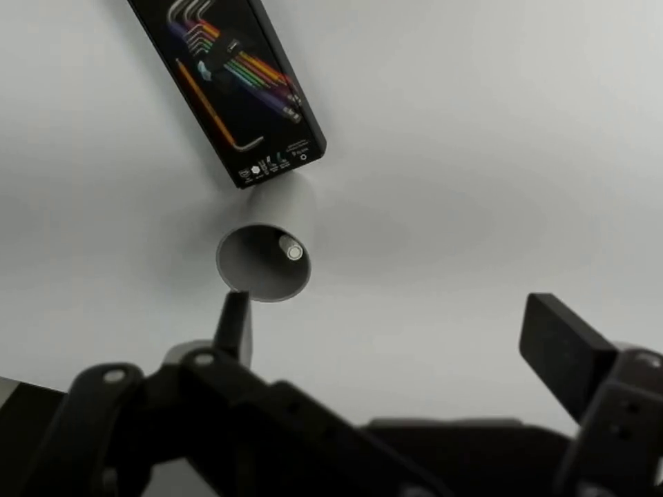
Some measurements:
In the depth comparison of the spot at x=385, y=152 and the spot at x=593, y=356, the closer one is the spot at x=593, y=356.
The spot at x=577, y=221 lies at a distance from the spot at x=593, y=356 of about 45.1 centimeters.
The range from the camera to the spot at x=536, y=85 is 46.9 centimeters.
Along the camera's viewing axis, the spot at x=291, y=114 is 46.0 centimeters out.
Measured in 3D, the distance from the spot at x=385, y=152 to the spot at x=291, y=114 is 10.7 centimeters.
